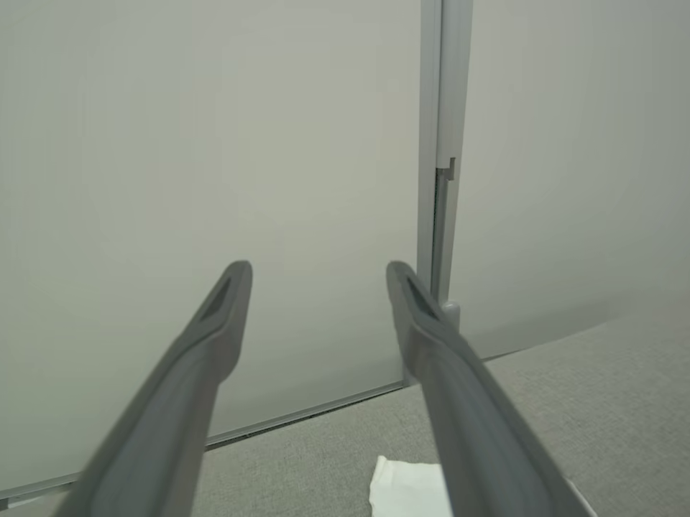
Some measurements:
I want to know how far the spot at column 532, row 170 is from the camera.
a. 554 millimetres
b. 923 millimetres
a. 554 millimetres
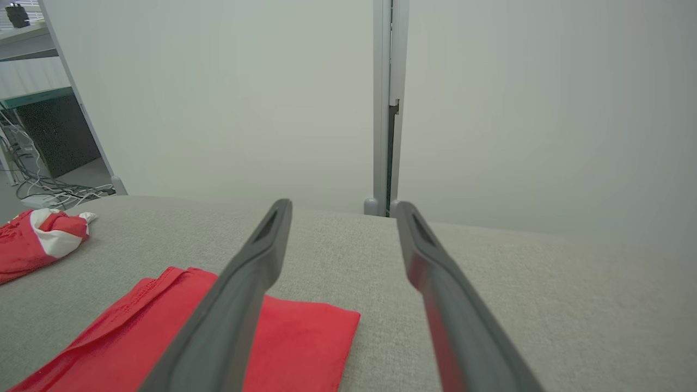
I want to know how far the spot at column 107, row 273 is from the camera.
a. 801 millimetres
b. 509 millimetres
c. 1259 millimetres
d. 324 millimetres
d. 324 millimetres
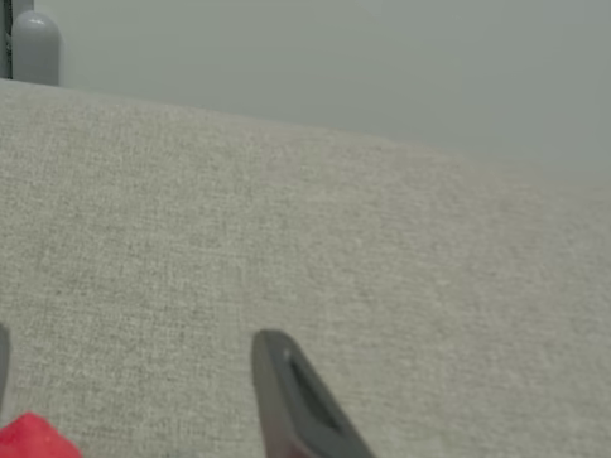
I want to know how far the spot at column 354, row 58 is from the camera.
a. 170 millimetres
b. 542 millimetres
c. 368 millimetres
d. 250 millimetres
b. 542 millimetres
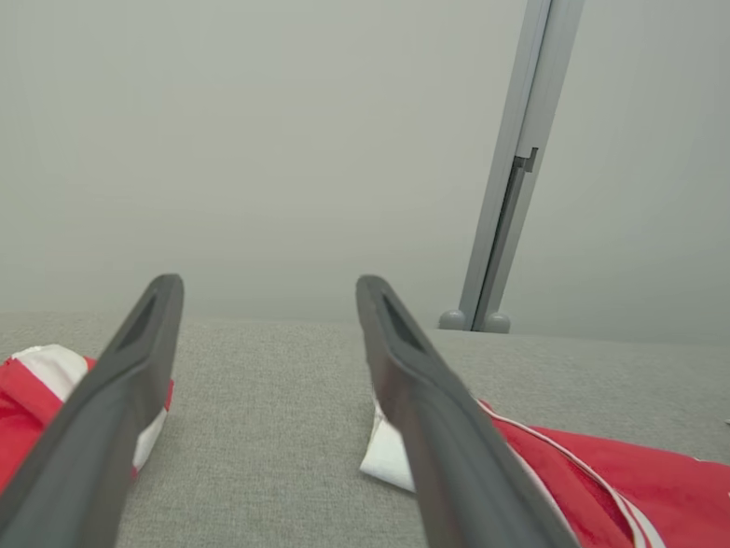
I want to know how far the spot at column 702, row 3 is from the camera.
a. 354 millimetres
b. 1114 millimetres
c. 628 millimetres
c. 628 millimetres
